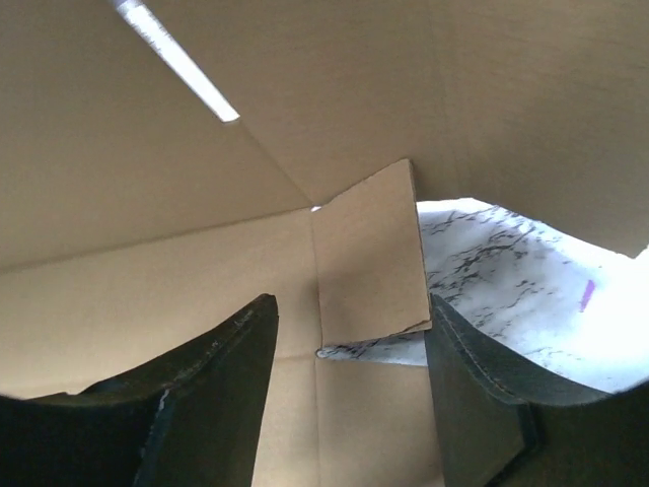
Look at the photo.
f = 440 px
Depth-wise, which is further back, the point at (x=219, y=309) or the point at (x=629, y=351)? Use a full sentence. Looking at the point at (x=219, y=309) and the point at (x=629, y=351), the one further back is the point at (x=219, y=309).
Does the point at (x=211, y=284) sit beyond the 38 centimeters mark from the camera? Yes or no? No.
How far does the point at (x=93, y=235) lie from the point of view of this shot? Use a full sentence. The distance from the camera to the point at (x=93, y=235) is 20.3 centimeters.
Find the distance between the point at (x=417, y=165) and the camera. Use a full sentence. The distance from the camera to the point at (x=417, y=165) is 14.8 centimeters.
